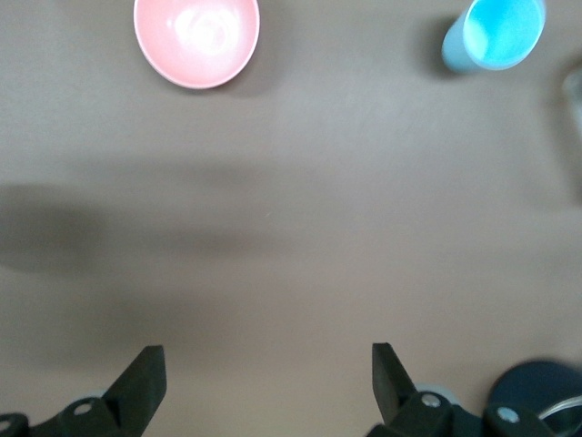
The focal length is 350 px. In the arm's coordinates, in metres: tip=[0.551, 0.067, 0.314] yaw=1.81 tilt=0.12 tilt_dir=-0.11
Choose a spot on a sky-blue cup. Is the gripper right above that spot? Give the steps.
Sky-blue cup: pixel (496, 34)
Spot straight below the gripper: (292, 211)
Error right in the image ~ 0.239 m
Error up in the image ~ 0.210 m
Image right, in the arm's axes = (cos(yaw), sin(yaw)) = (cos(1.81), sin(1.81)) = (-0.237, 0.972)
Image up, in the arm's axes = (-sin(yaw), cos(yaw)) = (-0.972, -0.237)
Move = error right * image right + error up * image up = 0.239 * (-0.237, 0.972) + 0.210 * (-0.972, -0.237) = (-0.261, 0.183) m
New position = tip + move = (0.551, 0.067) + (-0.261, 0.183) = (0.290, 0.250) m
Distance to move = sqrt((-0.261)**2 + 0.183**2) = 0.319 m
Lined up (within 0.02 m)? 0.319 >= 0.02, so no
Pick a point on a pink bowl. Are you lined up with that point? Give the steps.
Pink bowl: pixel (198, 43)
Spot straight below the gripper: (292, 211)
Error right in the image ~ -0.108 m
Error up in the image ~ 0.207 m
Image right, in the arm's axes = (cos(yaw), sin(yaw)) = (cos(1.81), sin(1.81)) = (-0.237, 0.972)
Image up, in the arm's axes = (-sin(yaw), cos(yaw)) = (-0.972, -0.237)
Move = error right * image right + error up * image up = -0.108 * (-0.237, 0.972) + 0.207 * (-0.972, -0.237) = (-0.176, -0.154) m
New position = tip + move = (0.551, 0.067) + (-0.176, -0.154) = (0.375, -0.087) m
Distance to move = sqrt((-0.176)**2 + (-0.154)**2) = 0.234 m
Lined up (within 0.02 m)? 0.234 >= 0.02, so no
